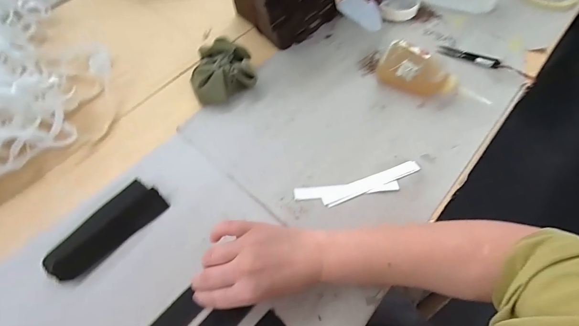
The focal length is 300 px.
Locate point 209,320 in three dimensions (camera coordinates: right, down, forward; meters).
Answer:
(-0.090, 0.175, 0.334)

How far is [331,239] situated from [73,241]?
31.0cm

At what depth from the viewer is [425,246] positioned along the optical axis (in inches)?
11.66

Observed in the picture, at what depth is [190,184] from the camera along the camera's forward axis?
417 millimetres

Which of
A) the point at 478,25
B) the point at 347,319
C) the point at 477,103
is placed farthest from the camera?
the point at 478,25

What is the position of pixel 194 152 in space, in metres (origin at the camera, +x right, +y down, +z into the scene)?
(-0.141, -0.016, 0.445)

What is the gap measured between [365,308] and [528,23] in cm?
61.6

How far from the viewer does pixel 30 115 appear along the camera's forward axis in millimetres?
433

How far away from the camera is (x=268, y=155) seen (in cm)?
44.1

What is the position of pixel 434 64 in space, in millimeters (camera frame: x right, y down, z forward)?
(217, -147, 449)

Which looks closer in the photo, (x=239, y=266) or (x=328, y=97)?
(x=239, y=266)

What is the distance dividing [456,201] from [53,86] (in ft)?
3.672

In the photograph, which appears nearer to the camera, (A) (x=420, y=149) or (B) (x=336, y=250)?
(B) (x=336, y=250)

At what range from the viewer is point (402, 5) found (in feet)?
2.002

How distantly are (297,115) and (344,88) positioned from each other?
0.098 meters

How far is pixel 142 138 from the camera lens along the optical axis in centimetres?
45.1

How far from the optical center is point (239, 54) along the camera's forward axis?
0.501 meters

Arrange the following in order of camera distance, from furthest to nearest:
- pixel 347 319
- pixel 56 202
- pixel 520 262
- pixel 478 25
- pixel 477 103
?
pixel 478 25
pixel 477 103
pixel 56 202
pixel 347 319
pixel 520 262

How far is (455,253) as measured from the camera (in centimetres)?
28.8

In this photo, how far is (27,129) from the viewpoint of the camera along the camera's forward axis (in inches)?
16.85

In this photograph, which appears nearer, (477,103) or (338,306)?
(338,306)

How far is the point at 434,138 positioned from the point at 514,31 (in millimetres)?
319

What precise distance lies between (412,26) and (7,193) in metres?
0.717
